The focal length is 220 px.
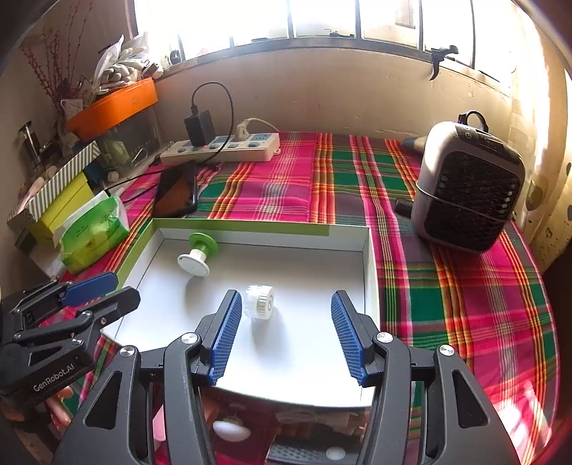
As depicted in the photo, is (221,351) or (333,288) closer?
(221,351)

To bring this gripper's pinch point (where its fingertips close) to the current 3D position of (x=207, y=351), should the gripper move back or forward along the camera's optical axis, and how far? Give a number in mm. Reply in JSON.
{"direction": "back", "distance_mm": 59}

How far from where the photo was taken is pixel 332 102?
0.403 metres

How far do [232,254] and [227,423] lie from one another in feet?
0.530

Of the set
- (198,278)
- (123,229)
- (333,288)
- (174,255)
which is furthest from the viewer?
(123,229)

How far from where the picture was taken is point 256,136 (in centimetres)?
38.7

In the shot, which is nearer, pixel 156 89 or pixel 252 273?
pixel 252 273

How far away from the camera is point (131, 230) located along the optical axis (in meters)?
0.276

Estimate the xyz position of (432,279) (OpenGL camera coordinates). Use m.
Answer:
(0.147, -0.039, -0.181)

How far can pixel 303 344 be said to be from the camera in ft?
0.519

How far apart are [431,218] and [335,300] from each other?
14.9 cm

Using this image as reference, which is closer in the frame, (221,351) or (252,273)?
(221,351)

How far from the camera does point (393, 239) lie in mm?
221

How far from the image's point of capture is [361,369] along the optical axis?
0.215 feet

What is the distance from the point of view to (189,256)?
0.628ft

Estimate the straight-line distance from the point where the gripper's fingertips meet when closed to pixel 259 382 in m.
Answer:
0.074

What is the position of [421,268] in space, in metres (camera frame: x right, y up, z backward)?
(0.139, -0.029, -0.191)

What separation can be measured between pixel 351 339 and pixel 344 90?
47.5 centimetres

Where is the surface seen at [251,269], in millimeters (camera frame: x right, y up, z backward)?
(-32, -29, -210)

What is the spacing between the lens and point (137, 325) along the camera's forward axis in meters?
0.175

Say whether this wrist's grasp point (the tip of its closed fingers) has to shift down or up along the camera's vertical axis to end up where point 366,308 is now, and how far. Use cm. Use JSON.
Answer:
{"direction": "down", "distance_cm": 2.0}

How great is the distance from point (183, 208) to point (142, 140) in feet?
1.177

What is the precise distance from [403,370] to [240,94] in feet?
1.811

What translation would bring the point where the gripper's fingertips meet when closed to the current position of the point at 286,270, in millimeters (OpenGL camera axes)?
(0, 8, -77)

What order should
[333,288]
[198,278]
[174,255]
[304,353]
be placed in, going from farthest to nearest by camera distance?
[174,255], [198,278], [333,288], [304,353]

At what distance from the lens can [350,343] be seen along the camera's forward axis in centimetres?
8.2

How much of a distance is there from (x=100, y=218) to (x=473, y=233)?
47.2 centimetres
